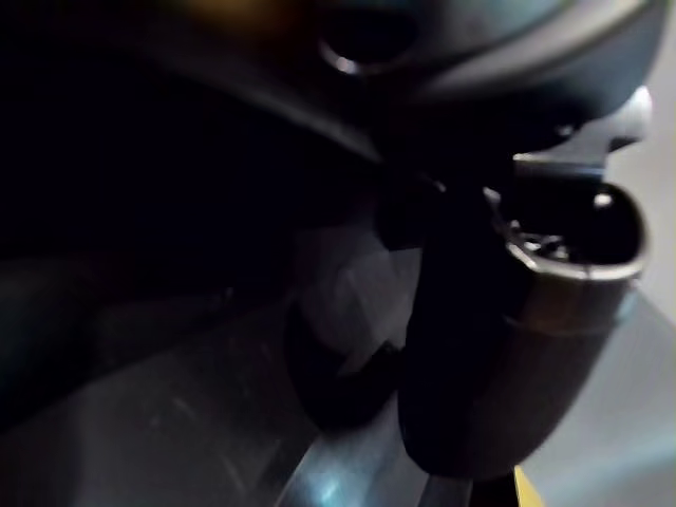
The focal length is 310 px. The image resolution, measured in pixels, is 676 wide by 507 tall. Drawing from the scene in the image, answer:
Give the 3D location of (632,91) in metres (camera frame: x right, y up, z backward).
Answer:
(0.037, 0.024, -0.041)

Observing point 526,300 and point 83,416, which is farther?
point 83,416

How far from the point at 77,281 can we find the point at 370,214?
67 mm

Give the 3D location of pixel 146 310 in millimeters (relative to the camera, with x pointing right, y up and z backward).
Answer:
(-47, -9, -73)

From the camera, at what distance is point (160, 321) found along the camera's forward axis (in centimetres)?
7.6

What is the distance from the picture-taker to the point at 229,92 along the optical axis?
0.198ft

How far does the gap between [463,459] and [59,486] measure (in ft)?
0.287

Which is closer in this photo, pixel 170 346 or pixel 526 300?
pixel 526 300

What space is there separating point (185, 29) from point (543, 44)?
0.056 m

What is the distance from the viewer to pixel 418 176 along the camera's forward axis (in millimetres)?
65

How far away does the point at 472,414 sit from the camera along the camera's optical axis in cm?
6.7

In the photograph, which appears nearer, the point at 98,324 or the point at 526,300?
the point at 526,300

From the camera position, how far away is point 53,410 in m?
0.063

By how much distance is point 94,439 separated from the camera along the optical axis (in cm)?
6.9

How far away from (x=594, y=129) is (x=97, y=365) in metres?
0.104

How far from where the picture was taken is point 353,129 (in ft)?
0.197

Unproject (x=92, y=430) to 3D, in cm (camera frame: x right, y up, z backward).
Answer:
(-5.7, -3.5, -6.9)

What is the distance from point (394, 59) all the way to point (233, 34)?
3.0cm

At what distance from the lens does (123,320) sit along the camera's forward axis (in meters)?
0.071

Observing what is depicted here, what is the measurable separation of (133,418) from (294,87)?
8.1 centimetres

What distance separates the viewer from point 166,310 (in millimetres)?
76
